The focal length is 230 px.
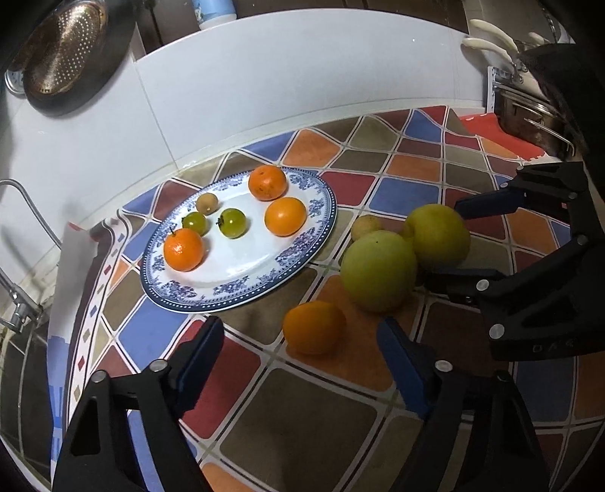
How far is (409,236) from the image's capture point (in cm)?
13.9

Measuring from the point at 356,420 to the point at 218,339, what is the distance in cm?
8.4

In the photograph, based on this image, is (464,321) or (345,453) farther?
(464,321)

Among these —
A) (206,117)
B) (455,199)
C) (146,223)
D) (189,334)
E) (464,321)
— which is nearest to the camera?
(464,321)

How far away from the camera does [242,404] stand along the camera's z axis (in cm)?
11.6

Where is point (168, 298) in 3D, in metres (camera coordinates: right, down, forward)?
(-0.109, 0.034, 0.170)

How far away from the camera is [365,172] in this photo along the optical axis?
26.7 centimetres

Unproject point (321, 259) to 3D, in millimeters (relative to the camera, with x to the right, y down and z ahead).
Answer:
(17, 2, 183)

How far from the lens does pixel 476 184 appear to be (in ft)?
0.701

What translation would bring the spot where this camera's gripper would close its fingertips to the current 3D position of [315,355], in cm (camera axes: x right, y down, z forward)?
(1.0, 2.4, 0.1)

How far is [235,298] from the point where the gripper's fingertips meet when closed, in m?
0.053

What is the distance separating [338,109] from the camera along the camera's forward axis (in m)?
0.327

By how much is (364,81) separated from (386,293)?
0.372 m

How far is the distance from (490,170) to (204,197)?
387 mm

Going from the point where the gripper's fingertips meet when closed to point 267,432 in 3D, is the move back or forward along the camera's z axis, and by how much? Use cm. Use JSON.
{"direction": "back", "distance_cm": 2.9}

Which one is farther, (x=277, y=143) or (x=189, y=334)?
(x=277, y=143)

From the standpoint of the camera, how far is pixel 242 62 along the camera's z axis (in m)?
0.237

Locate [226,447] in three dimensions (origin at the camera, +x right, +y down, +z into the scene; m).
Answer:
(-0.043, 0.111, 0.097)

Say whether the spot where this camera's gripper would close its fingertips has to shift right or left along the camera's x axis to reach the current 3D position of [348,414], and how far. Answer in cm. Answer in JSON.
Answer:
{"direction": "right", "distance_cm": 2.6}

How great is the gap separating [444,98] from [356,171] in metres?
0.353

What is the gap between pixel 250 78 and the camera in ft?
0.850

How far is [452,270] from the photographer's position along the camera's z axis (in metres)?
0.109

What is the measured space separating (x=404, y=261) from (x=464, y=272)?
3.5 centimetres

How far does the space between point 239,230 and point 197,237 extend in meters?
0.040

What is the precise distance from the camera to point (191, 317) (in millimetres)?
168

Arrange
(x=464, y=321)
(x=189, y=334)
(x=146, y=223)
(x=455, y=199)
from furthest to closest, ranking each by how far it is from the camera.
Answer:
(x=146, y=223)
(x=455, y=199)
(x=189, y=334)
(x=464, y=321)

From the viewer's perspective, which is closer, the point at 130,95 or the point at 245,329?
the point at 245,329
